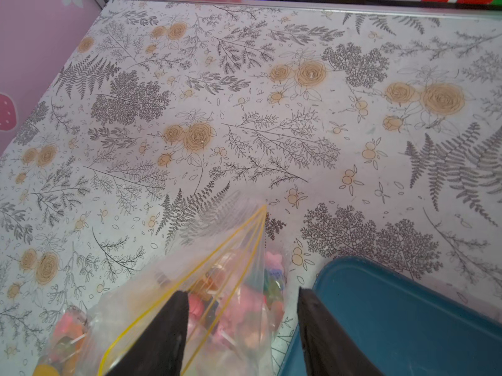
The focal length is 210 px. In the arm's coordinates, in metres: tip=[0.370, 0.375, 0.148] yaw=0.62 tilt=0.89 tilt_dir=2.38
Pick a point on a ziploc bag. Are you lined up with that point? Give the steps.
Ziploc bag: at (228, 323)
Where the gripper would land if lowered straight down: (272, 292)
Gap right in the image: about -0.038 m
Gap up in the image: about -0.023 m
Image right, in the arm's axes = (cos(yaw), sin(yaw)) = (cos(0.62), sin(0.62)) = (0.814, 0.581)
Image up, in the arm's axes = (-sin(yaw), cos(yaw)) = (-0.581, 0.814)
Move = gap right * image right + gap up * image up = -0.038 * (0.814, 0.581) + (-0.023) * (-0.581, 0.814) = (-0.018, -0.041) m
Target = tip + move = (0.370, 0.375) + (-0.018, -0.041) = (0.352, 0.334) m
Length of the move = sqrt((-0.018)^2 + (-0.041)^2) = 0.045 m
Lined up (within 0.02 m)? 0.045 >= 0.02, so no
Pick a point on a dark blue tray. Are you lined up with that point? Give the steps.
Dark blue tray: at (414, 331)
Where the gripper would land if lowered straight down: (272, 292)
Gap right in the image: about 0.114 m
Gap up in the image: about -0.025 m
Image right, in the arm's axes = (cos(yaw), sin(yaw)) = (cos(0.62), sin(0.62)) = (0.814, 0.581)
Image up, in the arm's axes = (-sin(yaw), cos(yaw)) = (-0.581, 0.814)
Move = gap right * image right + gap up * image up = 0.114 * (0.814, 0.581) + (-0.025) * (-0.581, 0.814) = (0.107, 0.046) m
Target = tip + move = (0.370, 0.375) + (0.107, 0.046) = (0.477, 0.421) m
Length of the move = sqrt(0.107^2 + 0.046^2) = 0.116 m
Lined up (within 0.02 m)? 0.116 >= 0.02, so no
